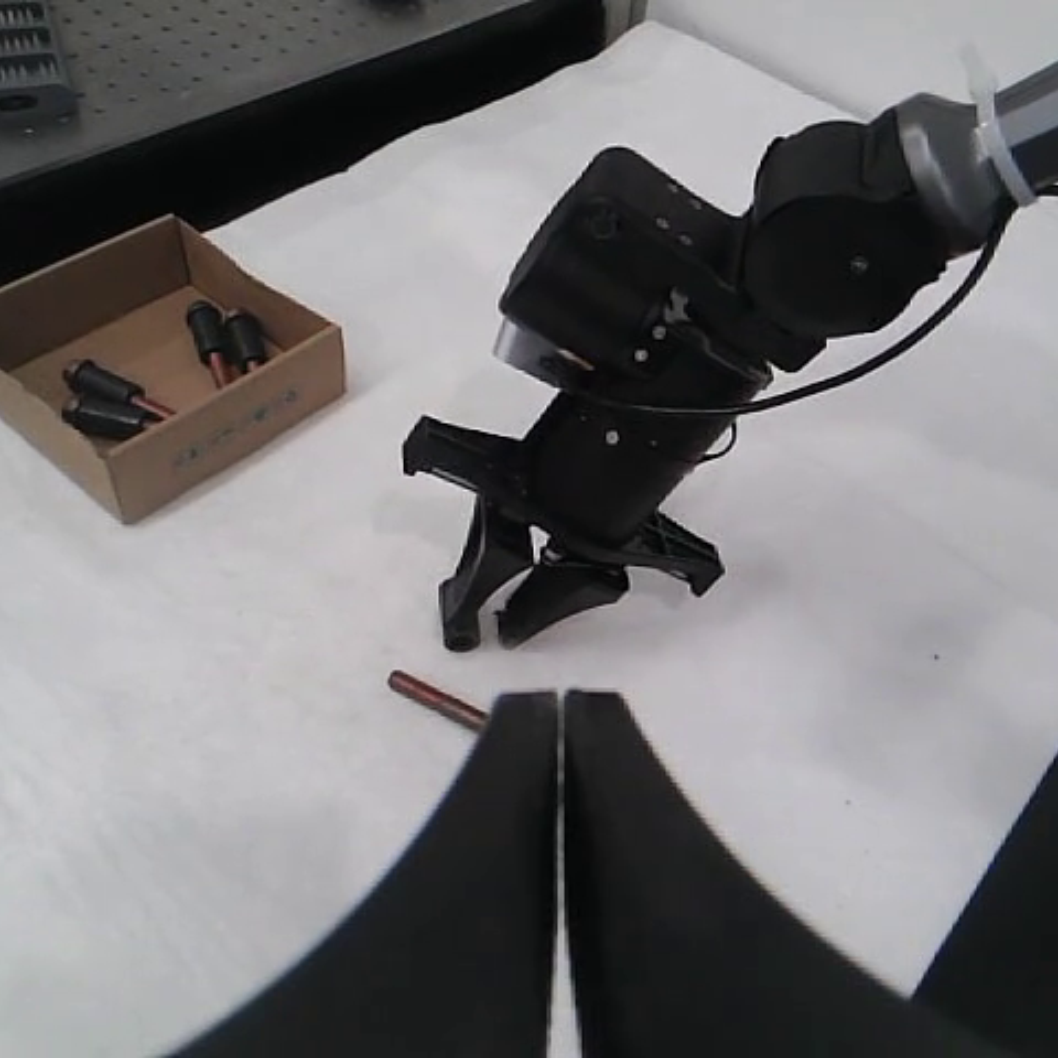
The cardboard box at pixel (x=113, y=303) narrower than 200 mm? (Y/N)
Y

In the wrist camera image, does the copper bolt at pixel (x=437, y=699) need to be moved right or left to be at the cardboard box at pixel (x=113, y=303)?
Left

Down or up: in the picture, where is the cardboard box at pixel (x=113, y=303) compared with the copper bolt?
Up

